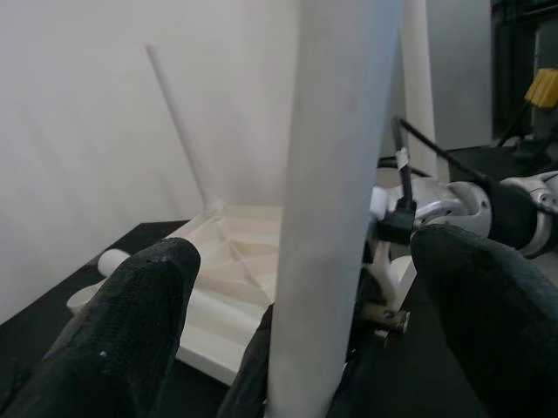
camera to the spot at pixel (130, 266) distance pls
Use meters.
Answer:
Roughly 0.08 m from the viewpoint.
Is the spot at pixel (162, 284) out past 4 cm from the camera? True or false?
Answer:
True
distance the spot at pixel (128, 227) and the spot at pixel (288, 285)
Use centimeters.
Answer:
~82 cm
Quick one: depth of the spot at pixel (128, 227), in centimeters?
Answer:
It's 81 cm away.
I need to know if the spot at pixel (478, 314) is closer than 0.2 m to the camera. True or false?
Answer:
True
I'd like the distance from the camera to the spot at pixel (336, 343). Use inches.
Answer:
Estimated at 3 in.
